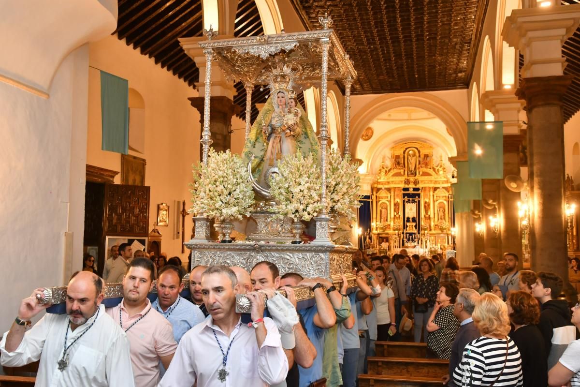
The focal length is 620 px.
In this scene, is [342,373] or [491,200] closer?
[342,373]

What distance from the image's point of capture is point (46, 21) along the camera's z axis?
7020mm

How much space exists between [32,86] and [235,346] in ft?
17.7

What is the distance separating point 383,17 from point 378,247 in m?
17.0

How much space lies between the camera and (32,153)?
7230mm

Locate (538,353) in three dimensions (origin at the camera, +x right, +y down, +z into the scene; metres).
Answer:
(1.73, 1.11, 4.28)

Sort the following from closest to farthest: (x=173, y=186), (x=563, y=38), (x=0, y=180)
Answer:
1. (x=0, y=180)
2. (x=563, y=38)
3. (x=173, y=186)

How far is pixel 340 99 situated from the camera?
74.7ft

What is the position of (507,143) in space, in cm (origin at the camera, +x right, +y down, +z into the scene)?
(512, -117, 1449)

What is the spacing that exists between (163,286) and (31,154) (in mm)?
3828

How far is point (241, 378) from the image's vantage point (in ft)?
9.40

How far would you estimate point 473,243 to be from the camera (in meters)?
21.2

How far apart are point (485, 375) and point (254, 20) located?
13844 mm

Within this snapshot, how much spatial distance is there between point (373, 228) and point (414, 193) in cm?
291

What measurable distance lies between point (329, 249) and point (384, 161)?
90.4ft

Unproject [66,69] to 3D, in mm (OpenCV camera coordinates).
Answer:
(-2853, -1579, 7875)

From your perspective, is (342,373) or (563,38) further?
(563,38)

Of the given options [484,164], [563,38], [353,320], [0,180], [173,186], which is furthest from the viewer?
[173,186]

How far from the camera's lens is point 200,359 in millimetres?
2916

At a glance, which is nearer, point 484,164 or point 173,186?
point 484,164

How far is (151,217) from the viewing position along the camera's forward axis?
1505 centimetres

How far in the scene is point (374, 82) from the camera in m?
22.4

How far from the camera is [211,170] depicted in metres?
6.45
